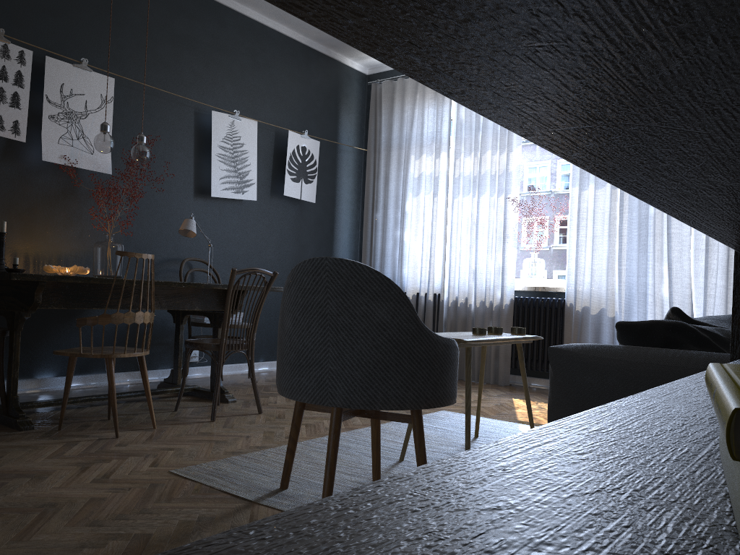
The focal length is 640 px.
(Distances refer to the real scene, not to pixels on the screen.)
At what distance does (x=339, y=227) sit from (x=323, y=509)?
6.07 meters

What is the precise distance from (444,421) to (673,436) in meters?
3.26

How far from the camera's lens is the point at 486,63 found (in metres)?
0.30

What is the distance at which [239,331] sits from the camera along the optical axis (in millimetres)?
5320

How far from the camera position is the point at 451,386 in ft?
6.79

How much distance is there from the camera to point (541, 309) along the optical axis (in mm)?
5163

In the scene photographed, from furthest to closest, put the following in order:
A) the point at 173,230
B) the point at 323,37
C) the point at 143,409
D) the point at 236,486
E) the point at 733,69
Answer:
the point at 323,37, the point at 173,230, the point at 143,409, the point at 236,486, the point at 733,69

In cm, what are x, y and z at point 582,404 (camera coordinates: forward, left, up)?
(165, -54, -30)

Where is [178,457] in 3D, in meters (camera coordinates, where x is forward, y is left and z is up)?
(2.62, 0.78, -0.69)

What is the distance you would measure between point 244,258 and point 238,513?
3525 mm

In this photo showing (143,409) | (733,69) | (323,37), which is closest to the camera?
(733,69)

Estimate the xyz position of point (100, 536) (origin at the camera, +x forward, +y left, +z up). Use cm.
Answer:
(177, 74, -69)

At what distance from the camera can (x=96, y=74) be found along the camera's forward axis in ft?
13.7

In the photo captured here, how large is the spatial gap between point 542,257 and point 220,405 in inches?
122

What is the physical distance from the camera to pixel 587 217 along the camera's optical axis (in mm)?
4940

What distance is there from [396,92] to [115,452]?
4524 mm

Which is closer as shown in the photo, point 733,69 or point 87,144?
point 733,69

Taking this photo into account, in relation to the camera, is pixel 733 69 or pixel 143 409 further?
pixel 143 409

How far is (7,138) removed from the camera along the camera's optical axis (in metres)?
3.84

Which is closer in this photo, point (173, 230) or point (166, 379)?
point (166, 379)

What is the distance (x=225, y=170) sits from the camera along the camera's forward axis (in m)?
5.03

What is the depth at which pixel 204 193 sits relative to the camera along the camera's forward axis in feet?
16.4

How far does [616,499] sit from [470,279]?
5254 mm
